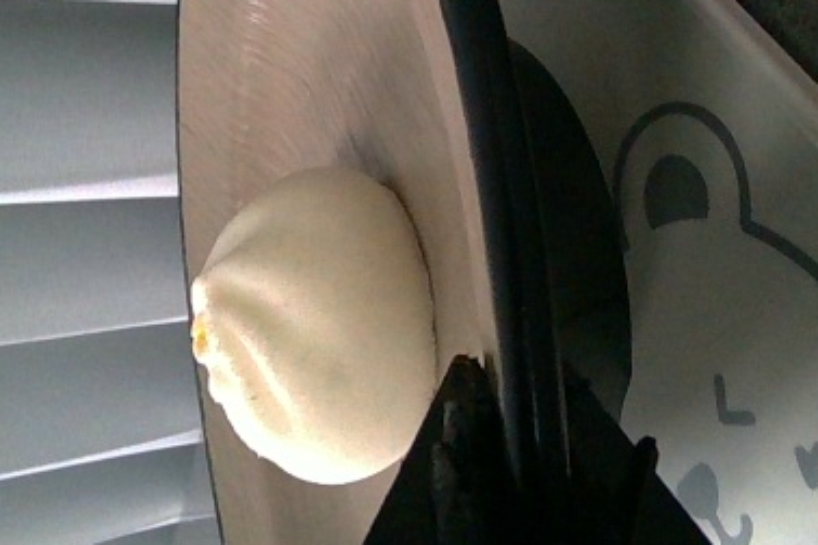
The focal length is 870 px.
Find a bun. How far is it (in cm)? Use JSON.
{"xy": [317, 318], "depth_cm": 14.7}
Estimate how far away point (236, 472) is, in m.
0.251
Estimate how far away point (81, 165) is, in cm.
35.1
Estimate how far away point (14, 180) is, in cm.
34.3
